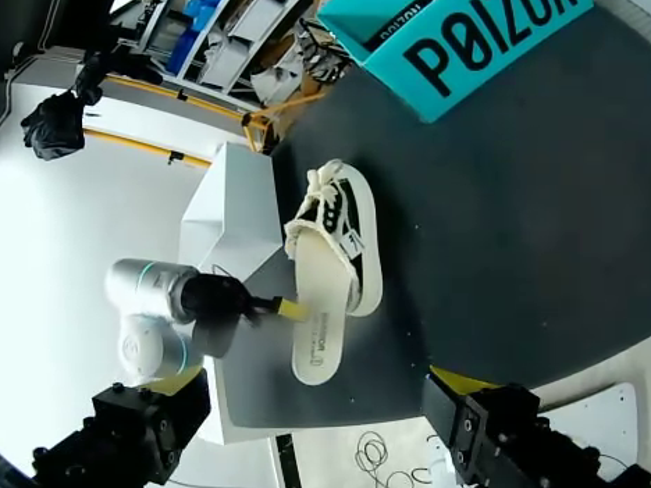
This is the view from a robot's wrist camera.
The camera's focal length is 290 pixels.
Input: Estimate how far the shoe near x=342, y=225 lies from the spot at x=331, y=405 in the physical scene.
Output: 1.0 feet.
Input: I'm wondering how far the spot at x=263, y=148 is from the spot at x=170, y=253.
Output: 4.0 feet.
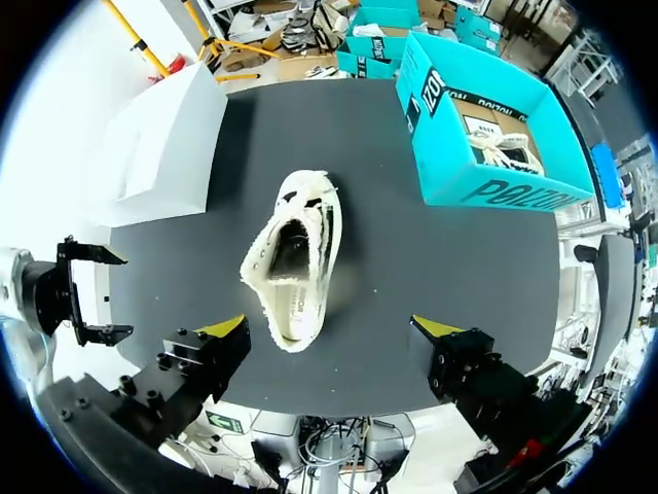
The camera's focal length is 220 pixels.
Input: Estimate how far the spot at x=256, y=357 lies from the shoe near x=292, y=251 in the physical scene.
Output: 0.7 feet.
Input: I'm wondering how far the shoebox near x=494, y=134 is from the spot at x=257, y=217.
Output: 1.4 feet.
